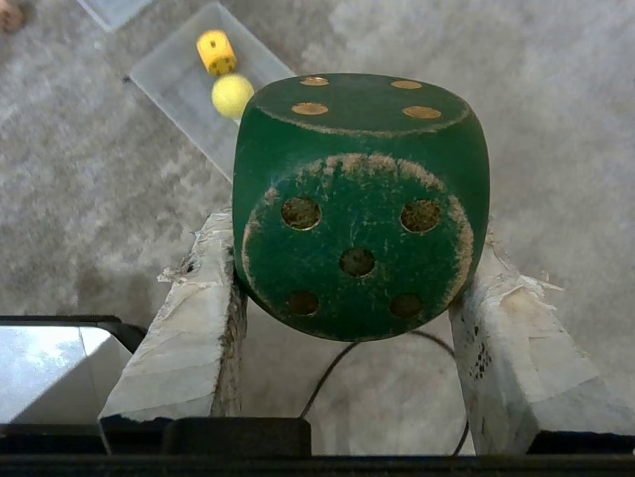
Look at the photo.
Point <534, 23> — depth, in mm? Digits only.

727

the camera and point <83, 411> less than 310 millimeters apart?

No

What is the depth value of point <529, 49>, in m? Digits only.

0.718

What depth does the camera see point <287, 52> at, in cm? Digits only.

72.3

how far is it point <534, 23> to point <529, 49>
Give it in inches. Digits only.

2.0

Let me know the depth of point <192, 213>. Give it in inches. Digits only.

26.6

